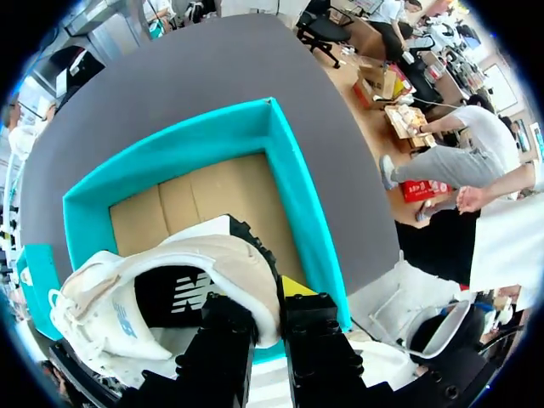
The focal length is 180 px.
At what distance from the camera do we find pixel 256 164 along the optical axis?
31.5cm

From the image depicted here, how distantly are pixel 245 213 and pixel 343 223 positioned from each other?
0.189 meters

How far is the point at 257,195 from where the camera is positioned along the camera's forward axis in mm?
310

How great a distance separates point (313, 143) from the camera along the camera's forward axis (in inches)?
13.33

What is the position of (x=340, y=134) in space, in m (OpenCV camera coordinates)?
(0.153, -0.160, 0.349)

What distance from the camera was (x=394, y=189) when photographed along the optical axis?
3.935 feet

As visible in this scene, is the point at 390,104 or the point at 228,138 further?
the point at 390,104

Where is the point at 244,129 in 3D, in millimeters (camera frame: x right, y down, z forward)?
(-35, -106, 227)

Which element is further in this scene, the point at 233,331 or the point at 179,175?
the point at 179,175

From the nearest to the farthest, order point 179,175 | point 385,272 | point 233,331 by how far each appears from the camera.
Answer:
point 233,331
point 179,175
point 385,272

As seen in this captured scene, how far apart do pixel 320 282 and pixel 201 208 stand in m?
0.227

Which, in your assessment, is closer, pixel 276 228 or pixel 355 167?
pixel 276 228

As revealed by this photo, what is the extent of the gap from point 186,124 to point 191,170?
0.431 ft

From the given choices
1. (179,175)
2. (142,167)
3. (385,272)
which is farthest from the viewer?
(385,272)

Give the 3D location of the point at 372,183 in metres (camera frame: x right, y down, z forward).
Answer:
(0.224, -0.054, 0.346)

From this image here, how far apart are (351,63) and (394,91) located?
2.243 ft

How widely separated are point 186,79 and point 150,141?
295 mm

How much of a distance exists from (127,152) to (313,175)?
1.010 ft

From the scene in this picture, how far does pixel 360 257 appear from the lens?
32.6cm

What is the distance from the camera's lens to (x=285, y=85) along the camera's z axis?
0.349 metres

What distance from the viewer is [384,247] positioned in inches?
13.19

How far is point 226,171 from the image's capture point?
12.11 inches

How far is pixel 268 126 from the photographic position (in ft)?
0.777
